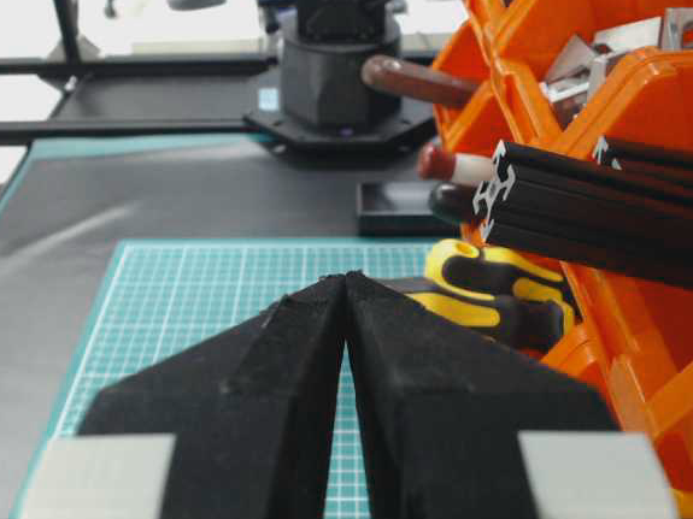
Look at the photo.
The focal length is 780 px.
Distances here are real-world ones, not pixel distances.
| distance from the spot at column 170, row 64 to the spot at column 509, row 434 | 32.4 inches |
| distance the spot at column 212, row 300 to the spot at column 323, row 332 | 16.9 inches |
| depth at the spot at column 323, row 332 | 4.4 inches |
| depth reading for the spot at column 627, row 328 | 7.4 inches |
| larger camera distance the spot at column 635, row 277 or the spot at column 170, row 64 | the spot at column 170, row 64 |
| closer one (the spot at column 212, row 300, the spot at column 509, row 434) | the spot at column 509, row 434 |
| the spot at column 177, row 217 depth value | 24.3 inches |
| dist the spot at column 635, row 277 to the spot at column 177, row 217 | 18.6 inches |
